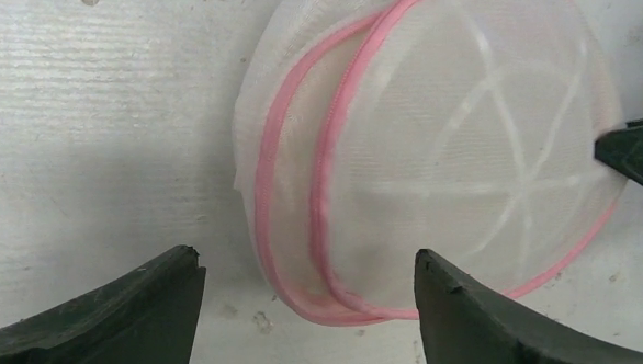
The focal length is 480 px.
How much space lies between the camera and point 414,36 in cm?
14.8

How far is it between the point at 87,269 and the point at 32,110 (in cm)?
6.0

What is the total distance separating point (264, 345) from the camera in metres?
0.210

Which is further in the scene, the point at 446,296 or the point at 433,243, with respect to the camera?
the point at 433,243

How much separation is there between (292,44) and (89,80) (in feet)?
0.255

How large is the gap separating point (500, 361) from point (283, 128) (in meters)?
0.089

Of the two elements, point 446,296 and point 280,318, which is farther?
point 280,318

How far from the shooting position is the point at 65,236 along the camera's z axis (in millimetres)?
171

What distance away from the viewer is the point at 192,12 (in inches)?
7.22

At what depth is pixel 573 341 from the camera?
0.076 meters

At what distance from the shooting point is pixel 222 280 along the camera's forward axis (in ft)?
0.651

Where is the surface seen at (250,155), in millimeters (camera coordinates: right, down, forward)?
(-21, -8, 145)

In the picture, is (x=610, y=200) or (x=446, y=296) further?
(x=610, y=200)

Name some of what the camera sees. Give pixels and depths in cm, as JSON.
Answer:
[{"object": "bag", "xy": [430, 154], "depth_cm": 15.8}]

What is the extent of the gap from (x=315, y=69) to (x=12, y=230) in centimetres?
12.0

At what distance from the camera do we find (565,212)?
199mm

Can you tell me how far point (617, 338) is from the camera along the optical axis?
32.2 cm

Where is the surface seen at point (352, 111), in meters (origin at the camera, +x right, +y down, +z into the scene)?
(0.009, -0.021, 0.142)
